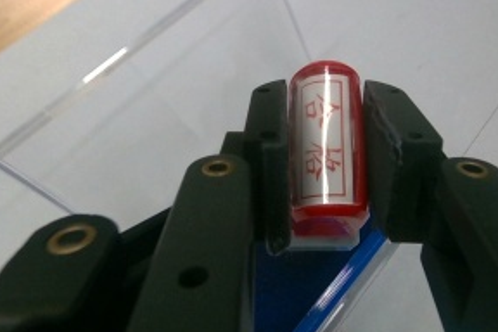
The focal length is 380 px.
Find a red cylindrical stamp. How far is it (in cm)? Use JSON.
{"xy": [325, 104], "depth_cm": 10.4}
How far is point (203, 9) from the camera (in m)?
0.162
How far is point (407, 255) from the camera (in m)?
0.192
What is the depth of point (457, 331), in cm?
7.0
